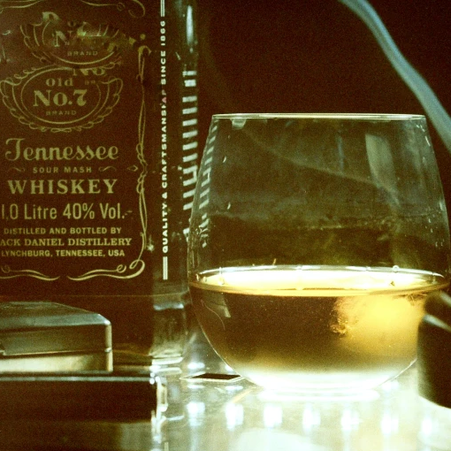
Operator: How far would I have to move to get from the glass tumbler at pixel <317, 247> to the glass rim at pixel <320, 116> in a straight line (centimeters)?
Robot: About 5.2cm
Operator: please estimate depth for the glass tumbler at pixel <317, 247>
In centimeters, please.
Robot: About 53.2cm
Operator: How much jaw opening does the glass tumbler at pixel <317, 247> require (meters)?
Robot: About 0.090m
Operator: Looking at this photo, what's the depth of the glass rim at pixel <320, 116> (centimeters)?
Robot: About 50.5cm
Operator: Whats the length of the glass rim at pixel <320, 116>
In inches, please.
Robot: About 2.8in
